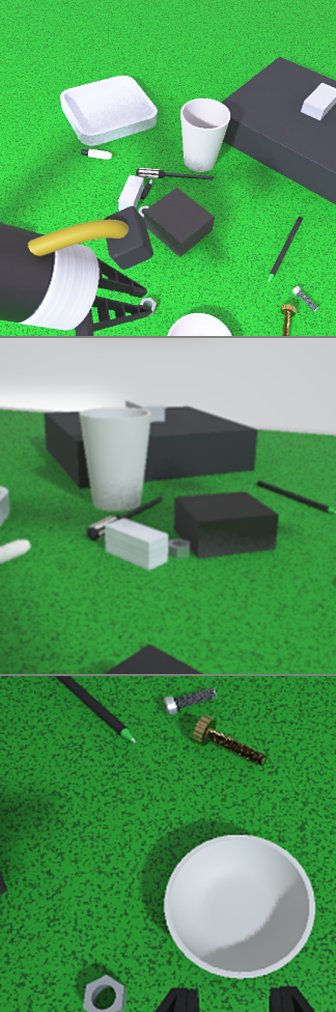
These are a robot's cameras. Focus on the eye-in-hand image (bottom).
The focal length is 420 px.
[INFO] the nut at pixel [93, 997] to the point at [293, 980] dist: 10.7 cm.
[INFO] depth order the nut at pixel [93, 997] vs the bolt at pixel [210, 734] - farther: The bolt.
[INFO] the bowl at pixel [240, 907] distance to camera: 23.5 cm.
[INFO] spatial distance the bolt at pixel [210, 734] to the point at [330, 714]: 9.3 cm.
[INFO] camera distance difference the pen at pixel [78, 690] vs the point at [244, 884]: 7.6 cm.
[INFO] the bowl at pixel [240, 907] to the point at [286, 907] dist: 2.6 cm.
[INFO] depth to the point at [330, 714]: 29.7 cm.
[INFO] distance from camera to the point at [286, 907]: 22.9 cm.
